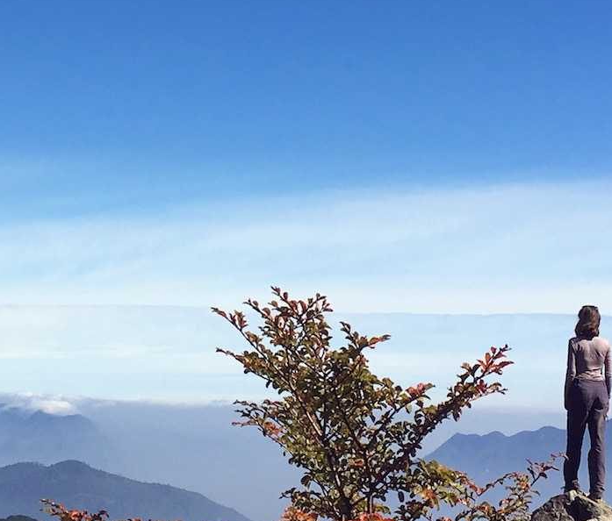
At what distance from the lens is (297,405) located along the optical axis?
6.39 m

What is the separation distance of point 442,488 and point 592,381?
40.9ft

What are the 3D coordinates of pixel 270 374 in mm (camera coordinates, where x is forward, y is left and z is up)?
(6416, 269, -876)

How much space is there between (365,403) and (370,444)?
0.33 m

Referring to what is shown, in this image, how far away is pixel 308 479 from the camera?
6.38m

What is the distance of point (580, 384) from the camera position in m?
17.5

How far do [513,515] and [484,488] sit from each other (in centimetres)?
147

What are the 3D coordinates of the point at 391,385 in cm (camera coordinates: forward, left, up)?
(619, -62, -92)

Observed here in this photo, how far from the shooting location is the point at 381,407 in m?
6.20

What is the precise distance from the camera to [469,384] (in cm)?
610

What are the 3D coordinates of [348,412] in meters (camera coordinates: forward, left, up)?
(6.25, -0.31, -1.14)

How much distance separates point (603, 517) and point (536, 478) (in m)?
11.5

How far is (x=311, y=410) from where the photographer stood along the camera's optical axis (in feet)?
20.8

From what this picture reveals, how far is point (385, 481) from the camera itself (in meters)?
6.34

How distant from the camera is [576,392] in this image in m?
17.6

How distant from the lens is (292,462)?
6505 millimetres
